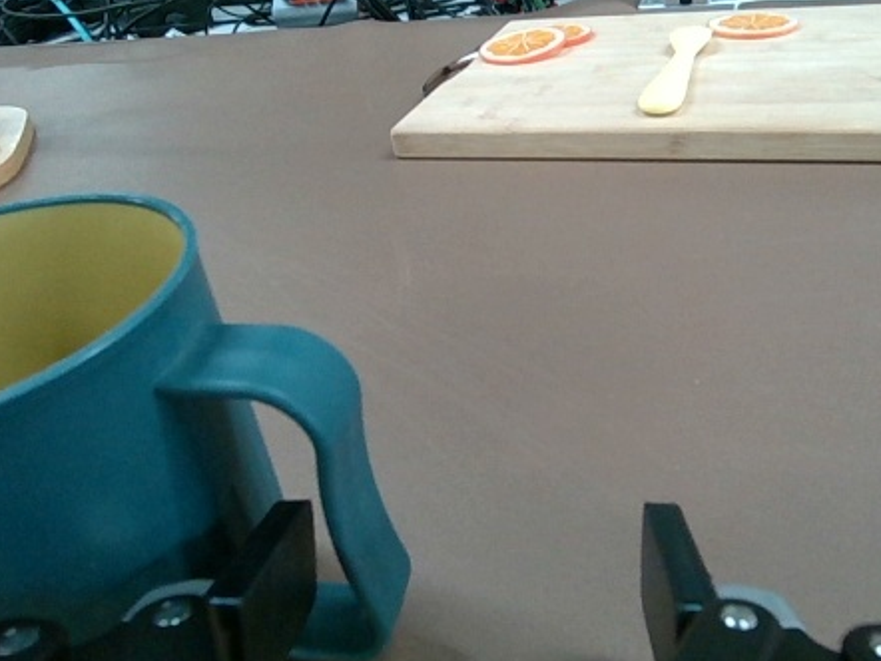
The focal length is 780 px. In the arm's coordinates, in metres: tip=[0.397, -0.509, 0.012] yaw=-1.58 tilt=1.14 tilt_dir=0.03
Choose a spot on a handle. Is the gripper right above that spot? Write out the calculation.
Handle: at (282, 367)
Spot straight below the gripper: (489, 626)
Error right in the image ≈ -0.023 m
Error up in the image ≈ -0.009 m, after correcting for the viewing angle (in raw pixels, the point is above the landing spot)
Image right, in the arm's axes = (cos(yaw), sin(yaw)) = (cos(-1.58), sin(-1.58)) = (-0.009, -1.000)
Image up, in the arm's axes = (-sin(yaw), cos(yaw)) = (1.000, -0.009)
Move = error right × image right + error up × image up = -0.023 × (-0.009, -1.000) + (-0.009) × (1.000, -0.009) = (-0.009, 0.023) m
Goal = tip + move = (0.397, -0.509) + (-0.009, 0.023) = (0.388, -0.486) m
Length of the move = √((-0.009)² + 0.023²) = 0.025 m
Lined up (within 0.02 m)? 0.025 ≥ 0.02, so no
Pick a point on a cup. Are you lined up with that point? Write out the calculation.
Cup: at (76, 462)
Spot straight below the gripper: (489, 626)
Error right in the image ≈ -0.050 m
Error up in the image ≈ -0.026 m, after correcting for the viewing angle (in raw pixels, the point is above the landing spot)
Image right, in the arm's axes = (cos(yaw), sin(yaw)) = (cos(-1.58), sin(-1.58)) = (-0.009, -1.000)
Image up, in the arm's axes = (-sin(yaw), cos(yaw)) = (1.000, -0.009)
Move = error right × image right + error up × image up = -0.050 × (-0.009, -1.000) + (-0.026) × (1.000, -0.009) = (-0.026, 0.050) m
Goal = tip + move = (0.397, -0.509) + (-0.026, 0.050) = (0.371, -0.459) m
Length of the move = √((-0.026)² + 0.050²) = 0.056 m
Lined up (within 0.02 m)? 0.056 ≥ 0.02, so no
